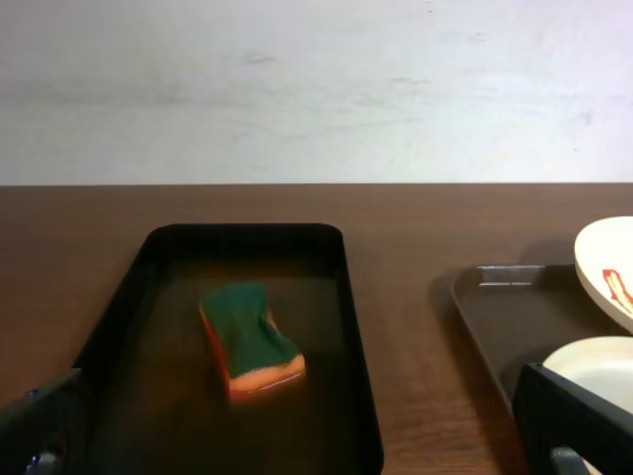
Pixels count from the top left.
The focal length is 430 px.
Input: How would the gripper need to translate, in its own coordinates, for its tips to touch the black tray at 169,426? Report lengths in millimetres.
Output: left 88 mm, down 157 mm and forward 122 mm
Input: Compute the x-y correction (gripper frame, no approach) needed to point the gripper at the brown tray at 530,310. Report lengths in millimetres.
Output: right 199 mm and down 153 mm
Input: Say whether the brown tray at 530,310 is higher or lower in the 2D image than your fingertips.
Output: higher
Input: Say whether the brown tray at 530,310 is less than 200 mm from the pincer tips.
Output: nope
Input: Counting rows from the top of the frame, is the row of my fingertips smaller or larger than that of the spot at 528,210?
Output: larger
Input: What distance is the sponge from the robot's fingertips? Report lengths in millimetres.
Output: 212 mm
